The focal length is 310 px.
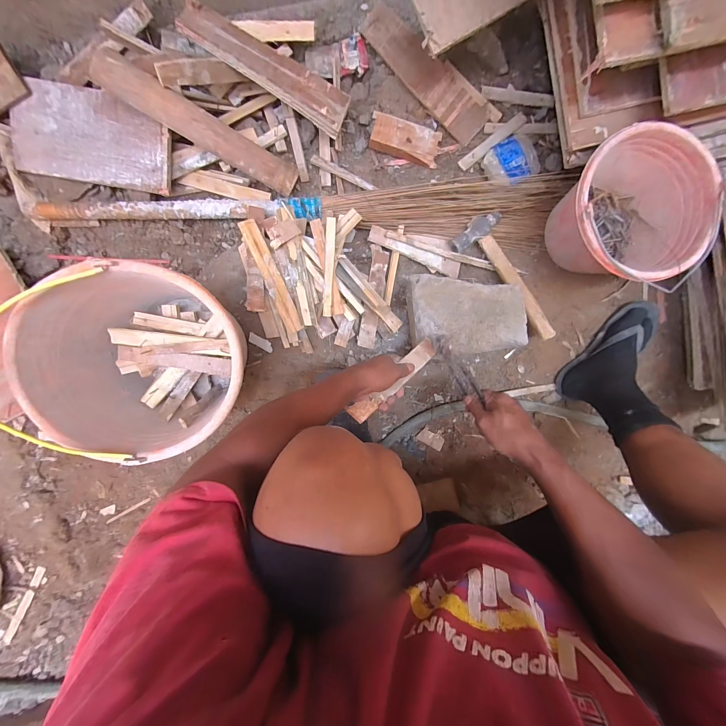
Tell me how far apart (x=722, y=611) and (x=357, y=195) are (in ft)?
2.62

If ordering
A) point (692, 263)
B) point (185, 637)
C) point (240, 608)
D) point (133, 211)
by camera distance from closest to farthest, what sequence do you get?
point (185, 637), point (240, 608), point (692, 263), point (133, 211)

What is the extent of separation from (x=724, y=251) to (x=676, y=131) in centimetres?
22.8

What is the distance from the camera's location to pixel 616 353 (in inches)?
25.76

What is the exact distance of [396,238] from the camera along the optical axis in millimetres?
626

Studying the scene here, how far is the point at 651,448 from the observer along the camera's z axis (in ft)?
1.53

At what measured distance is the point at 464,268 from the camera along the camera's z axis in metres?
0.68

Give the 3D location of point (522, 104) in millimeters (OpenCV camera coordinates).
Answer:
(357, -576, 682)

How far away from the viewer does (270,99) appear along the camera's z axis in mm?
633

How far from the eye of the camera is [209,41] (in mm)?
540

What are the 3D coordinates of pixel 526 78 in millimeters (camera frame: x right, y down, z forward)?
(363, -633, 679)

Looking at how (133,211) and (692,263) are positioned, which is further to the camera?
(133,211)

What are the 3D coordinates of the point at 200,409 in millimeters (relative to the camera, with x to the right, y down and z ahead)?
(-301, 87, 567)

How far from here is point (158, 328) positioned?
0.59 meters

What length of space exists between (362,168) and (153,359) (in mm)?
585

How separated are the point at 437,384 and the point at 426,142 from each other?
20.76 inches

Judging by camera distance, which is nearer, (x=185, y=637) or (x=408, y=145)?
(x=185, y=637)

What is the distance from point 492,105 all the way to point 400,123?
0.722 ft

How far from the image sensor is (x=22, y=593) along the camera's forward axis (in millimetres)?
676

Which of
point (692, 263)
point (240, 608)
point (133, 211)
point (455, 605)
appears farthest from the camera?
point (133, 211)

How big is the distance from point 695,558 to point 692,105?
65.5 centimetres

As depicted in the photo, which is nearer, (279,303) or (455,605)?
(455,605)

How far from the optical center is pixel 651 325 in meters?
0.68
